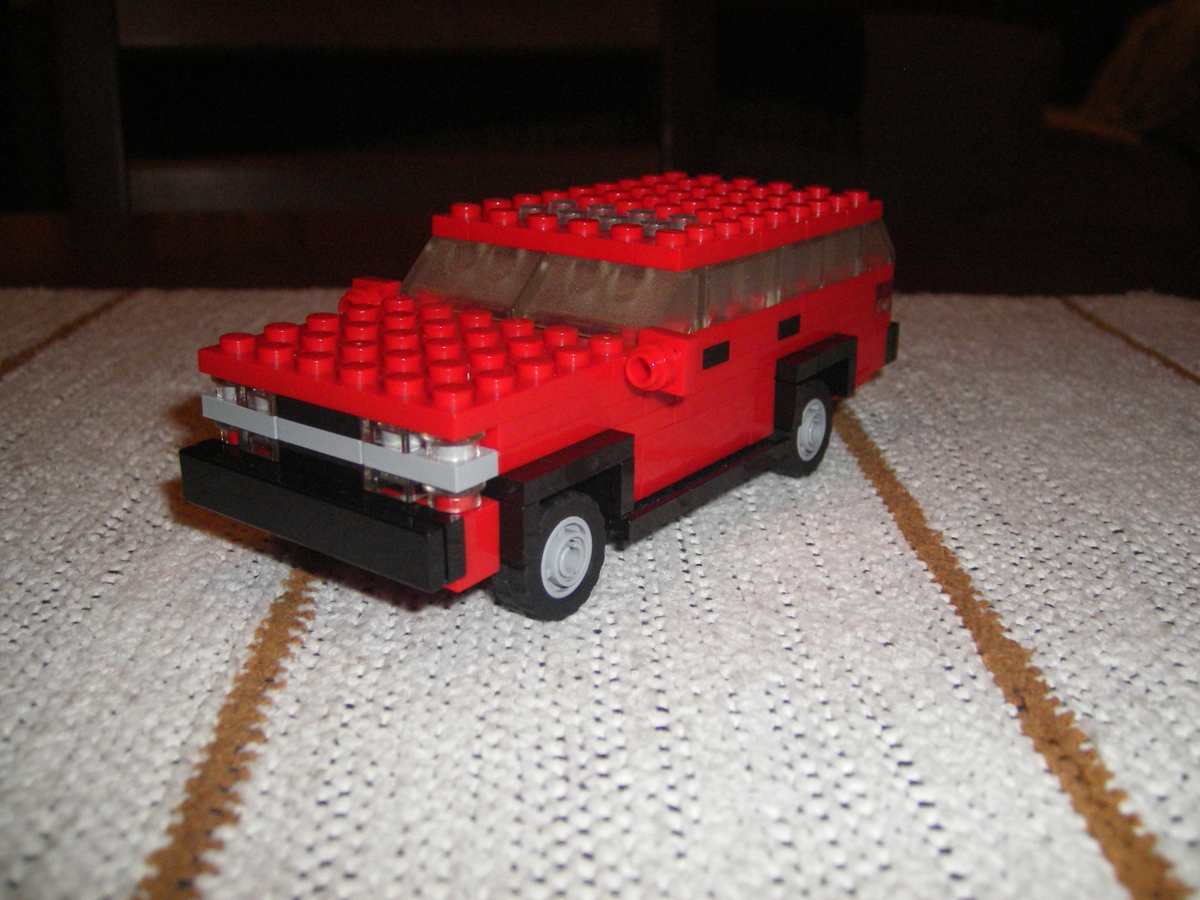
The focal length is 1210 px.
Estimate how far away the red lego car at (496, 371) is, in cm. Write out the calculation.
Opposite edges: (284, 537), (878, 201)
Real size ≈ 11.6 cm
Size in the image = √((878 − 284)² + (537 − 201)²) = 682 px
Depth = focal length × real size ÷ size in the image = 1210 × 11.6 ÷ 682 = 20.6 cm
